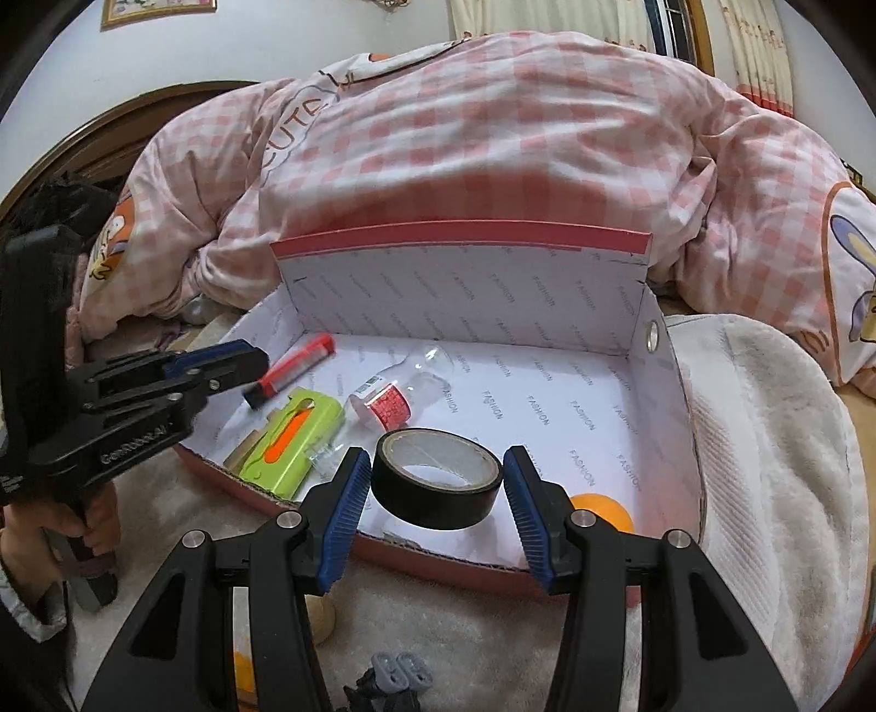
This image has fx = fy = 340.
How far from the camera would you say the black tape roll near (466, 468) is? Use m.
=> 0.118
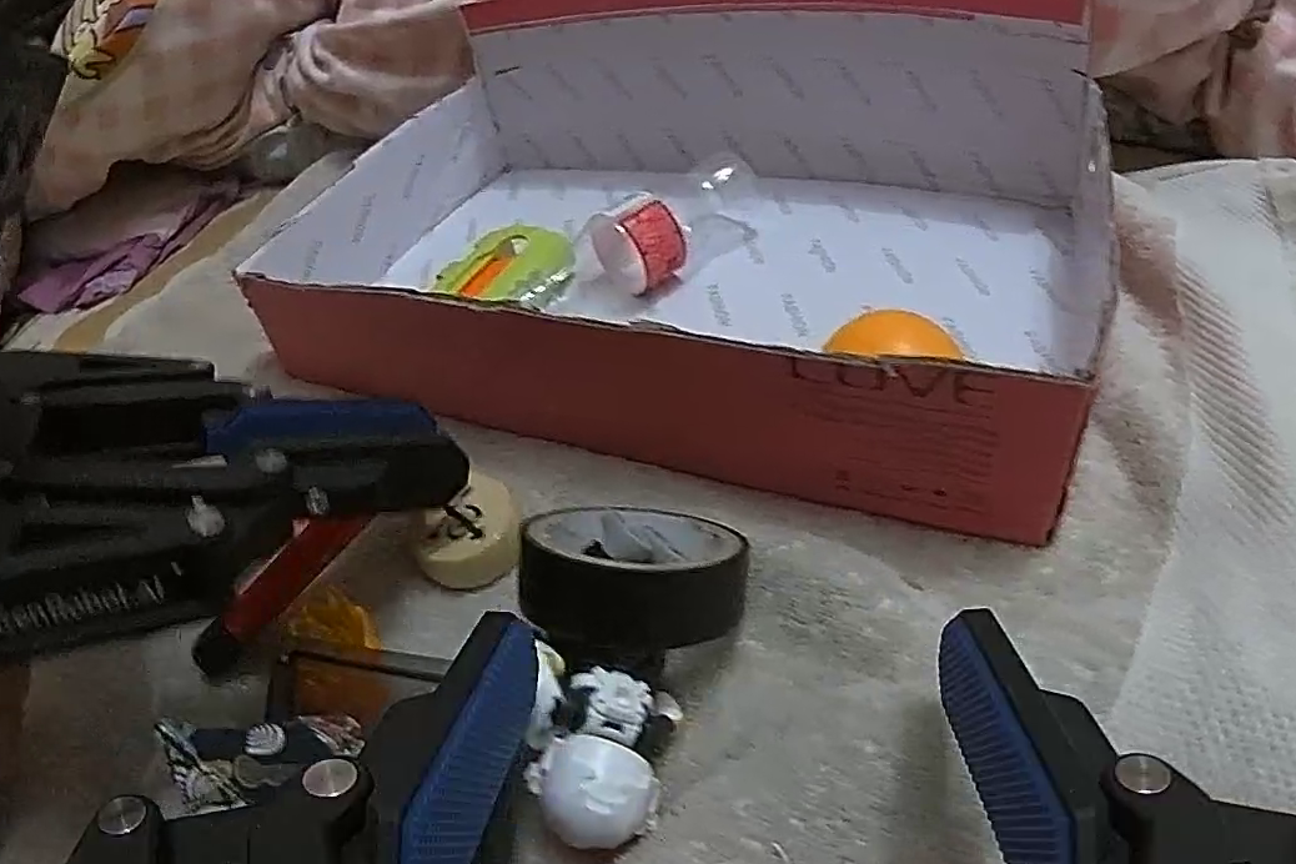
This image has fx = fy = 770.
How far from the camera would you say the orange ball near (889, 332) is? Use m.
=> 0.179
